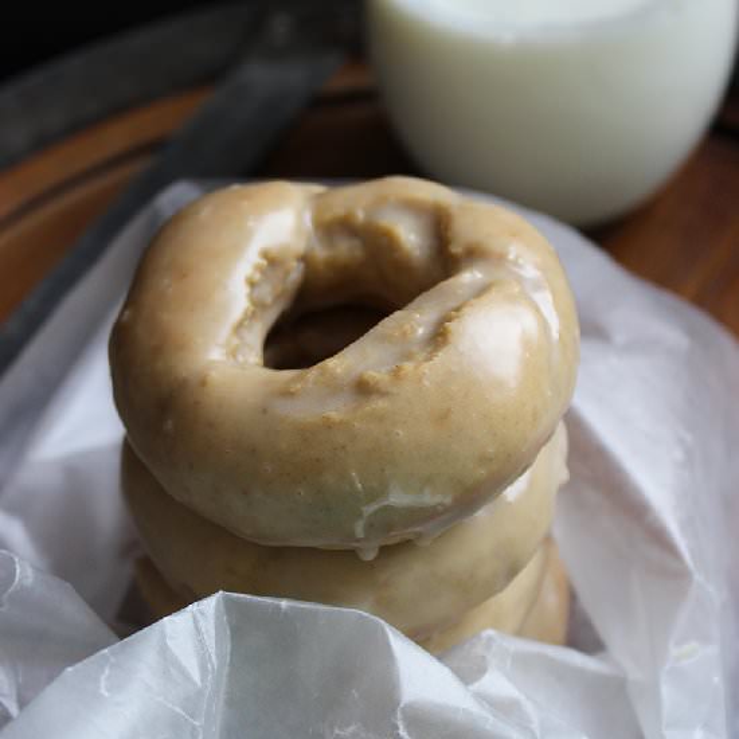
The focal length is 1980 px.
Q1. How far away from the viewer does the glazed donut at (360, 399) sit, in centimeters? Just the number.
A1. 33.8

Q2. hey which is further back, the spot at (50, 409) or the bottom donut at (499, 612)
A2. spot at (50, 409)

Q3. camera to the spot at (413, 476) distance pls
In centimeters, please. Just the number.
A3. 33.7

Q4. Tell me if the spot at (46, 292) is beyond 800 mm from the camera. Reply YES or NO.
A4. NO

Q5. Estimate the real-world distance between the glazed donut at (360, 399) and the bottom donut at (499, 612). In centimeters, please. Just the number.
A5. 6.7

